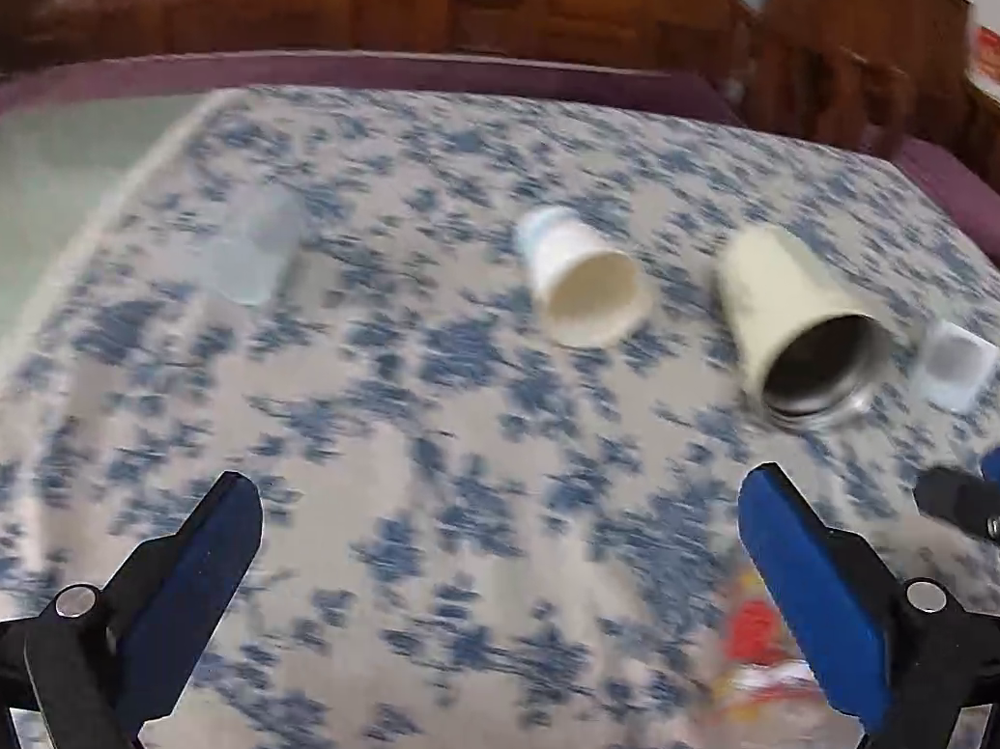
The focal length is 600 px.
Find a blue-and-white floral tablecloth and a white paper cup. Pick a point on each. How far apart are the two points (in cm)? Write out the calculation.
Blue-and-white floral tablecloth: pixel (465, 443), depth ≈ 30.7 cm
White paper cup: pixel (581, 279), depth ≈ 35.2 cm
Difference across the image ≈ 11.1 cm
Depth difference = 35.2 - 30.7 = 4.5 cm
Total distance = √(difference across the image² + depth difference²) = √(11.1² + 4.5²) = 12.0 cm
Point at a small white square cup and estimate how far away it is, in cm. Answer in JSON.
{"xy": [955, 366], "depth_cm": 35.0}
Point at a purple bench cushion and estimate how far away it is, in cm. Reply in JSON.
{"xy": [407, 71], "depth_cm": 110.5}
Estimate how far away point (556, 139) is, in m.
0.63
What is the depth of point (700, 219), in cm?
52.7
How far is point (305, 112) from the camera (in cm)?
62.8
